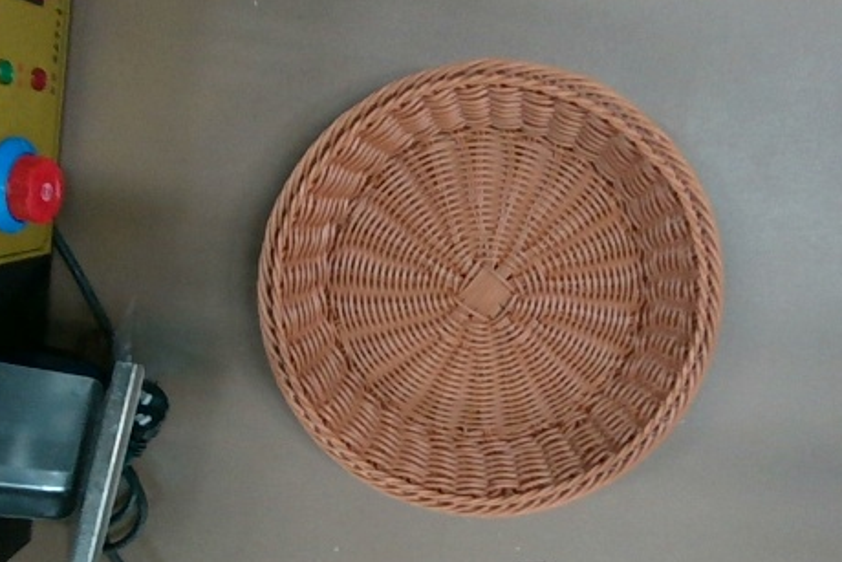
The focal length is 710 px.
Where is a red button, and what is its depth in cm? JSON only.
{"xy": [37, 178], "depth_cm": 42.5}
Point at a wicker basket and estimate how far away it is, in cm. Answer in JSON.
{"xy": [493, 270], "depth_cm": 48.8}
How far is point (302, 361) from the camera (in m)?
0.48
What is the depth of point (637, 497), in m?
0.53
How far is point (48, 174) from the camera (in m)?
0.44
